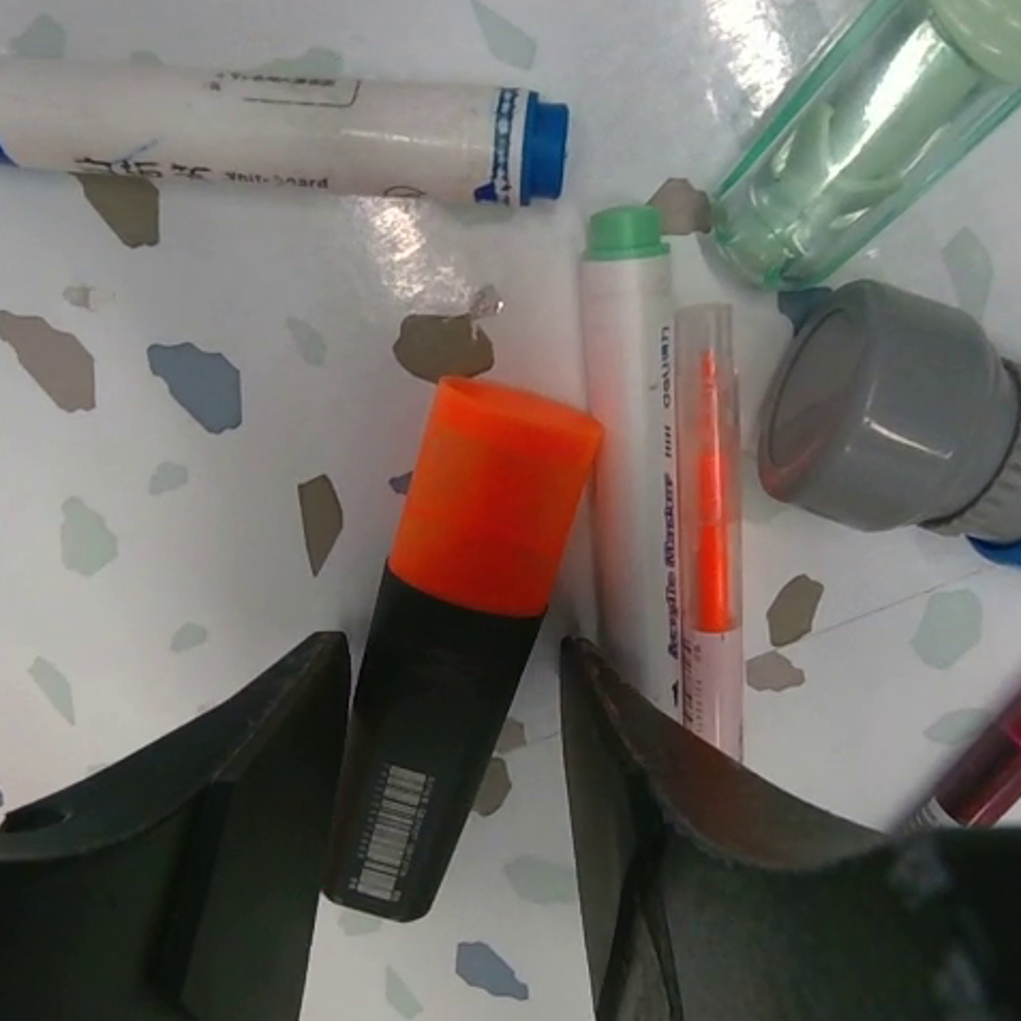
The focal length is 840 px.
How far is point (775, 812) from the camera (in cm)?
7.4
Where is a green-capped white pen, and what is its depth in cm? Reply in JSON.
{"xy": [626, 422], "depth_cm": 12.7}
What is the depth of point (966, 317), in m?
0.108
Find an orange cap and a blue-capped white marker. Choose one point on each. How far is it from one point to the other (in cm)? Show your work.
Orange cap: pixel (495, 497), depth ≈ 12.6 cm
Blue-capped white marker: pixel (189, 127), depth ≈ 11.4 cm
Difference in the image plane ≈ 6.6 cm
Depth difference = 12.6 - 11.4 = 1.2 cm
Distance = sqrt(difference in the image plane^2 + depth difference^2) = sqrt(6.6^2 + 1.2^2) = 6.7 cm
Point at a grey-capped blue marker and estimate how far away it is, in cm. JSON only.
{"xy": [936, 444], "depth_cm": 10.4}
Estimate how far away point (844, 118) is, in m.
0.112
